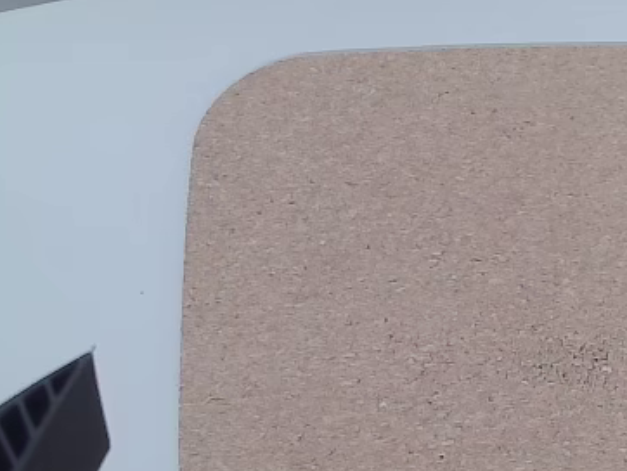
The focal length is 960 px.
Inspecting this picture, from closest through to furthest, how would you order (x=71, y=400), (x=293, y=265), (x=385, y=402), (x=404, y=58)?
1. (x=71, y=400)
2. (x=385, y=402)
3. (x=293, y=265)
4. (x=404, y=58)

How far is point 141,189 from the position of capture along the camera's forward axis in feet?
1.092

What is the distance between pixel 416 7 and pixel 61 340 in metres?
0.176

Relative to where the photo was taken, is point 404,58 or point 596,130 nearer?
point 596,130

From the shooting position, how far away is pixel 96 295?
0.320 m

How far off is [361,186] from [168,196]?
0.068 m

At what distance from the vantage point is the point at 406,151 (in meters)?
0.322

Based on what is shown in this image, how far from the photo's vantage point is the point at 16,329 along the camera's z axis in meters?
0.320

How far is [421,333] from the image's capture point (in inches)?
11.67

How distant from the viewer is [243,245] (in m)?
0.317

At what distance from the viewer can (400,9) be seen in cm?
34.8

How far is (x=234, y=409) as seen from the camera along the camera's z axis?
0.296 metres

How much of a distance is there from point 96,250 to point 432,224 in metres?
0.117

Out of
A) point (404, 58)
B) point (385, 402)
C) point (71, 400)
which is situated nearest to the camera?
point (71, 400)

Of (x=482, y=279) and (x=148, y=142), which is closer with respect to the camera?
(x=482, y=279)

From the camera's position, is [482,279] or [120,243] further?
[120,243]

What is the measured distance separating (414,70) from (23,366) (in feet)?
0.568

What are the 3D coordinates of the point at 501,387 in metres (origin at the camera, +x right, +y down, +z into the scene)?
(0.057, 0.046, 0.286)

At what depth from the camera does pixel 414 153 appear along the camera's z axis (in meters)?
0.321

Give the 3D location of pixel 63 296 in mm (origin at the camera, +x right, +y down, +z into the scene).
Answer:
(-89, 20, 322)

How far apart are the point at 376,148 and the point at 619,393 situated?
0.378 ft

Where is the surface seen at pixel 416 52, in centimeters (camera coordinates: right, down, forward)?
(3.6, -6.6, 33.7)
